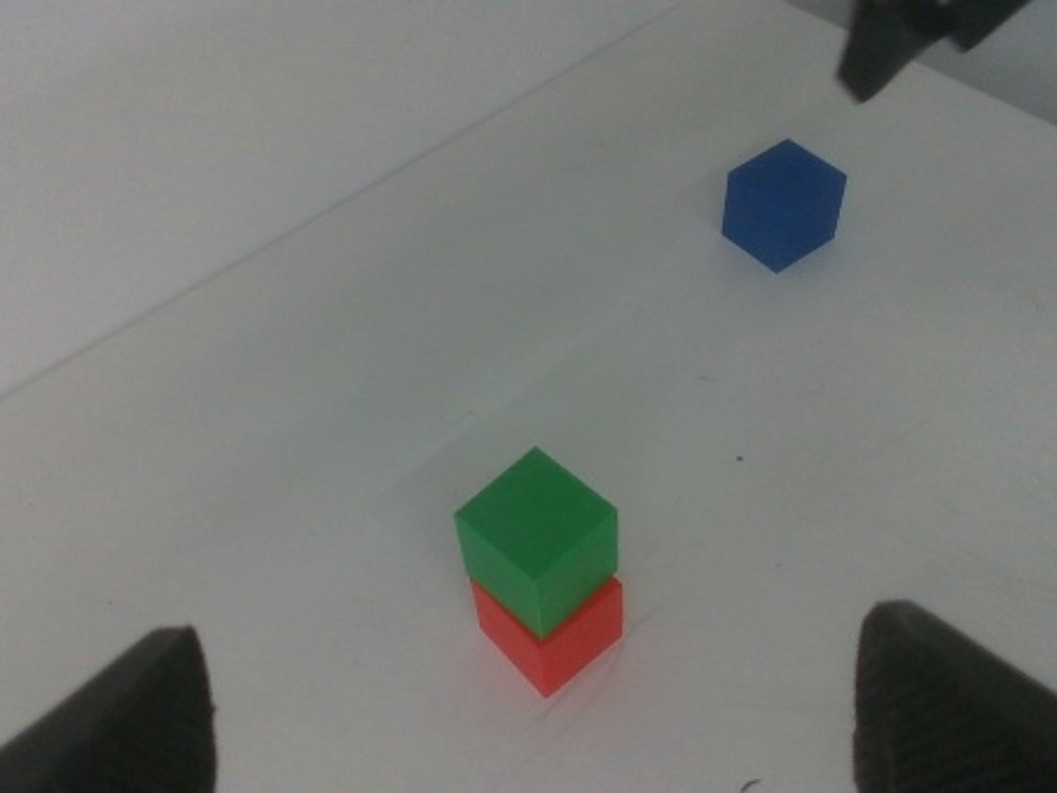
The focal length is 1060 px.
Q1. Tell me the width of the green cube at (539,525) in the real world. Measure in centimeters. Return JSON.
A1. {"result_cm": 7.0}

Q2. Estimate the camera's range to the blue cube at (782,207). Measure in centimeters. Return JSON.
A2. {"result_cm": 65.6}

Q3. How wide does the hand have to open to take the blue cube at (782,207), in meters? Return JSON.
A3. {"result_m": 0.076}

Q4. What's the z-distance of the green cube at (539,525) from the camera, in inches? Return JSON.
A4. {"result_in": 17.8}

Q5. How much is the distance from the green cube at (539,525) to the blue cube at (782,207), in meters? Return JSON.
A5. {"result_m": 0.312}

